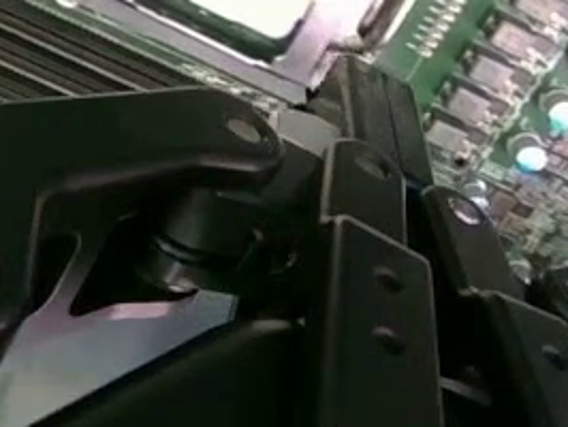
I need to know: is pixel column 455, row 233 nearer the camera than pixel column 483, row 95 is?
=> yes
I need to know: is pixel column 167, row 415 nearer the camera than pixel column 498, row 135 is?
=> yes
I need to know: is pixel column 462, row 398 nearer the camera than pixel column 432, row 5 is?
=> yes
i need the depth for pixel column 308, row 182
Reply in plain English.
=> The depth is 11.9 cm.
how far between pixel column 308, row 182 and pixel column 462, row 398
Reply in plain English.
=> Roughly 3.9 cm in a straight line.
